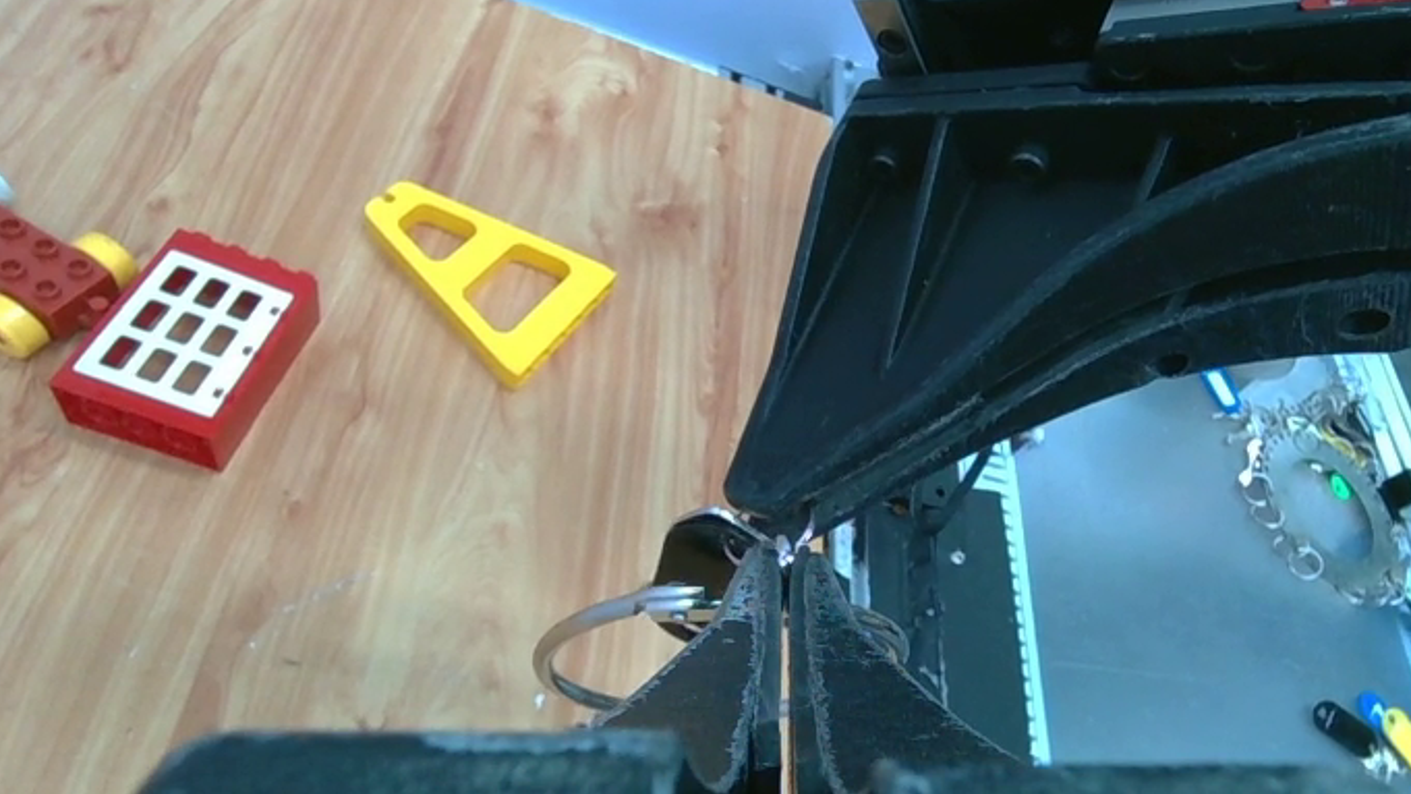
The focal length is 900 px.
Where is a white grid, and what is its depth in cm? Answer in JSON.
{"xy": [195, 293], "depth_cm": 39.8}
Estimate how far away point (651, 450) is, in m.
0.489
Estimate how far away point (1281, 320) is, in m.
0.152
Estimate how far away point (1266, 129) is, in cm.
13.2
